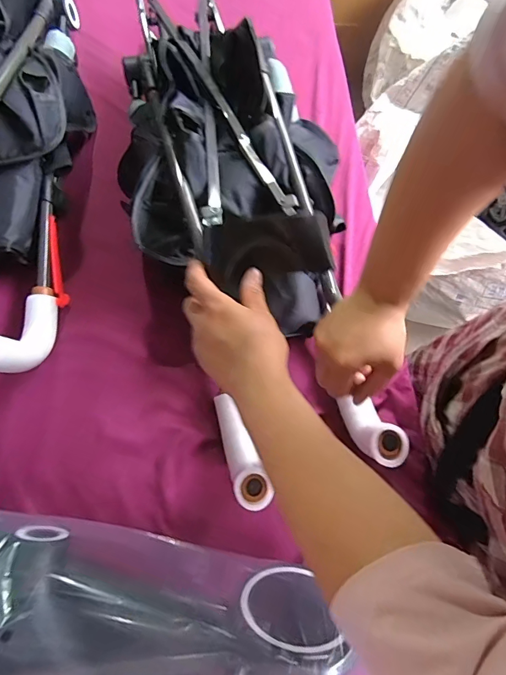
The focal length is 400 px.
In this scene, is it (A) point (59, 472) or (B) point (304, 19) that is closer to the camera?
(A) point (59, 472)

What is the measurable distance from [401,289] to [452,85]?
16.6 cm

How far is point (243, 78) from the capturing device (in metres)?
0.66

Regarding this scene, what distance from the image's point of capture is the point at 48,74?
2.188 feet

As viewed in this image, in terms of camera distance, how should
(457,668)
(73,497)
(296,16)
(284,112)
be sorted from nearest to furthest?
(457,668)
(73,497)
(284,112)
(296,16)

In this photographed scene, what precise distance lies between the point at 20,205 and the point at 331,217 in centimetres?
49.3

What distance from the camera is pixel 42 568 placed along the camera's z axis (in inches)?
16.50

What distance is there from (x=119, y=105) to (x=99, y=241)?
0.37 meters

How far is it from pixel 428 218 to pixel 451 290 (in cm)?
83.1

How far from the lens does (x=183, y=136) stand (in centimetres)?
56.2

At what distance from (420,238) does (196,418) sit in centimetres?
41.3

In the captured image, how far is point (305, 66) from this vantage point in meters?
0.96

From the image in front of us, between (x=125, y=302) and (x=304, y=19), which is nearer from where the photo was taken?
(x=125, y=302)

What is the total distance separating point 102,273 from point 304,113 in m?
0.58

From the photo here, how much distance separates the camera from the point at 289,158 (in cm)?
59.6

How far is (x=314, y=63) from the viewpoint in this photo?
38.67 inches

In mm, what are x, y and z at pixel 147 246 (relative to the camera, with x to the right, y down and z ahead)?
(-156, -137, 595)

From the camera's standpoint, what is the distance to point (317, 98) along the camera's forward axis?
91.6cm

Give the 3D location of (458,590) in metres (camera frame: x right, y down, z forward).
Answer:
(0.126, 0.153, 0.250)

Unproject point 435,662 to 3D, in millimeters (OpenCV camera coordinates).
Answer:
(100, 176, 227)

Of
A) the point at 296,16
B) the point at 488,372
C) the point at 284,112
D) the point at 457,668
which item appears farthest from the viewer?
the point at 296,16

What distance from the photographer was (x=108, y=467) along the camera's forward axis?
0.60 m

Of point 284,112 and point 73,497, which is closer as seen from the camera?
point 73,497
